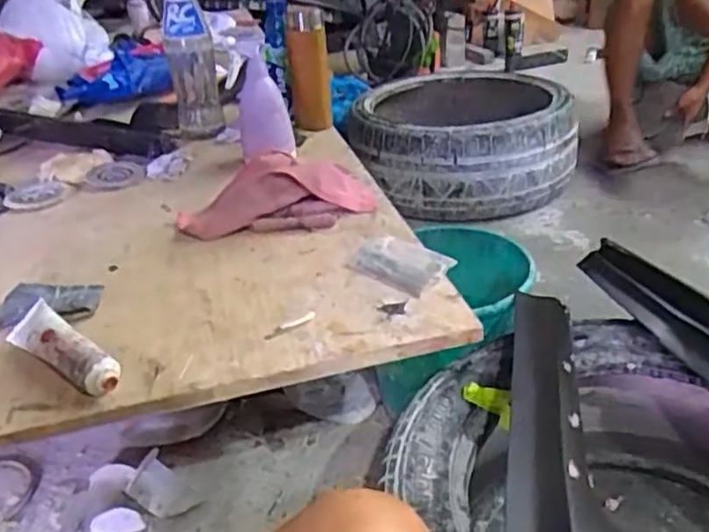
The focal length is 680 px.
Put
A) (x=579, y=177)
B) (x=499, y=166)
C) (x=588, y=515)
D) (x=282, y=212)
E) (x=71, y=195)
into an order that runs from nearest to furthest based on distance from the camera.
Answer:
(x=588, y=515)
(x=282, y=212)
(x=71, y=195)
(x=499, y=166)
(x=579, y=177)

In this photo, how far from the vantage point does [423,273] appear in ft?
2.593

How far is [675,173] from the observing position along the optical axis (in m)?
1.879

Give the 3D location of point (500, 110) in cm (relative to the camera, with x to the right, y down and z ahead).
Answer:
(45.7, -48.6, 211.3)

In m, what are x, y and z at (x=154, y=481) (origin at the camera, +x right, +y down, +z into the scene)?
(-0.294, 0.318, 1.031)

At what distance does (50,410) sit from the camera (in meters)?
0.635

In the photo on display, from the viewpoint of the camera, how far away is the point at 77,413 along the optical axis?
0.633 metres

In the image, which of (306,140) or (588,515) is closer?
(588,515)

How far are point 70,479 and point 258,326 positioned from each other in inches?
22.96

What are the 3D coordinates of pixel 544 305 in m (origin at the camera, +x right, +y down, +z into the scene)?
(0.267, 0.055, 0.943)

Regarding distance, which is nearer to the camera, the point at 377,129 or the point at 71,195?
the point at 71,195

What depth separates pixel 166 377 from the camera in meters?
0.666

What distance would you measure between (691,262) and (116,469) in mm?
1247

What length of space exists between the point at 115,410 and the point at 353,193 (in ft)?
1.489

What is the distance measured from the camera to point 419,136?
167.0 centimetres

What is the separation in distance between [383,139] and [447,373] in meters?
0.973

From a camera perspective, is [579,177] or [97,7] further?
[97,7]

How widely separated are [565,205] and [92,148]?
3.887 feet

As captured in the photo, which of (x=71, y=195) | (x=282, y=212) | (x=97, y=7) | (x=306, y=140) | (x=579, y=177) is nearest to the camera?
(x=282, y=212)

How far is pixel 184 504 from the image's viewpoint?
3.339 feet

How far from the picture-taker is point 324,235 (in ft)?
2.946

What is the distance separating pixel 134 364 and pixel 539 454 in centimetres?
41.2

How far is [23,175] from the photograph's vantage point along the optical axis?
3.829 ft
